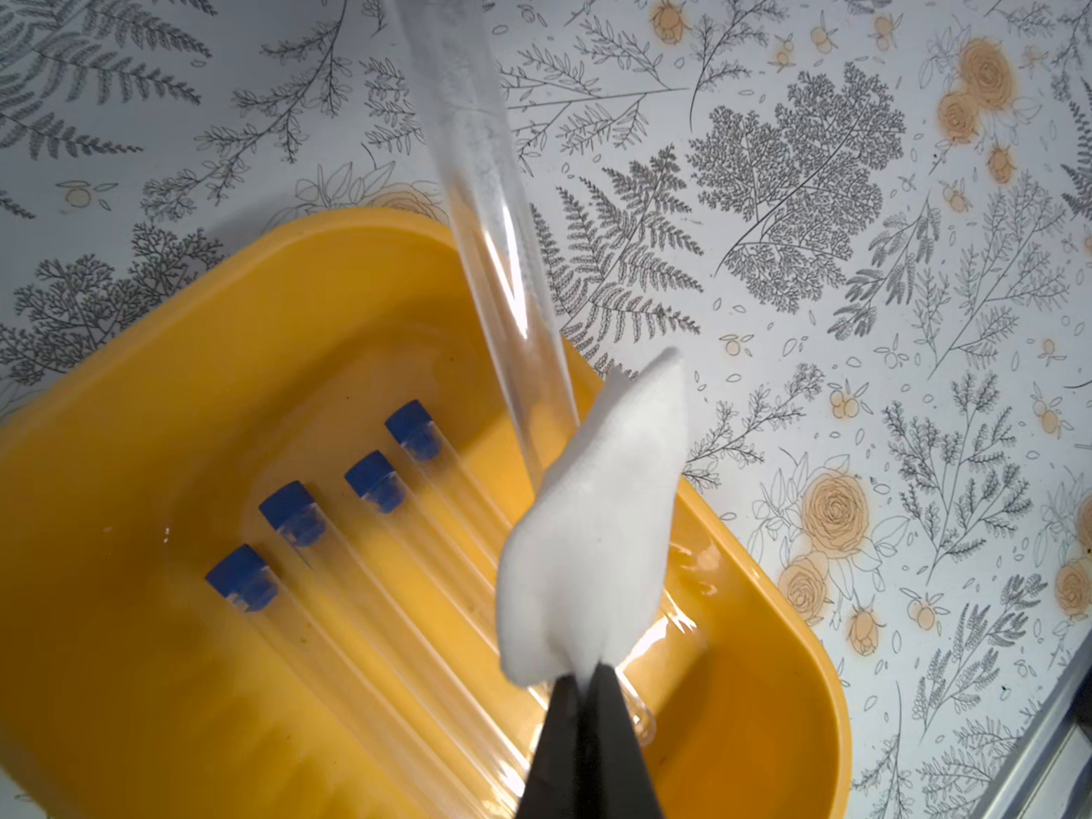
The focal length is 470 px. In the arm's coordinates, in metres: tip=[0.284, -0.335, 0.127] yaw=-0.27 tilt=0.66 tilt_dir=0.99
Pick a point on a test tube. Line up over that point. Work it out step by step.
Test tube: at (242, 577)
Going straight down, the gripper lands at: (518, 589)
Error right in the picture: about -0.097 m
Error up in the picture: about 0.010 m
Picture right, in the arm's axes = (cos(yaw), sin(yaw)) = (cos(-0.27), sin(-0.27)) = (0.964, -0.267)
Picture up, in the arm's axes = (-sin(yaw), cos(yaw)) = (0.267, 0.964)
Move = error right * picture right + error up * picture up = -0.097 * (0.964, -0.267) + 0.010 * (0.267, 0.964) = (-0.091, 0.036) m
Goal = tip + move = (0.284, -0.335) + (-0.091, 0.036) = (0.193, -0.299) m
Length of the move = sqrt((-0.091)^2 + 0.036^2) = 0.098 m
Lined up to begin with (within 0.02 m)? 0.098 >= 0.02, so no
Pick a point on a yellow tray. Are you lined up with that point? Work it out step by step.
Yellow tray: at (106, 676)
Going straight down, the gripper lands at: (518, 589)
Error right in the picture: about -0.118 m
Error up in the picture: about -0.011 m
Picture right, in the arm's axes = (cos(yaw), sin(yaw)) = (cos(-0.27), sin(-0.27)) = (0.964, -0.267)
Picture up, in the arm's axes = (-sin(yaw), cos(yaw)) = (0.267, 0.964)
Move = error right * picture right + error up * picture up = -0.118 * (0.964, -0.267) + (-0.011) * (0.267, 0.964) = (-0.117, 0.021) m
Goal = tip + move = (0.284, -0.335) + (-0.117, 0.021) = (0.167, -0.314) m
Length of the move = sqrt((-0.117)^2 + 0.021^2) = 0.119 m
Lined up (within 0.02 m)? 0.119 >= 0.02, so no
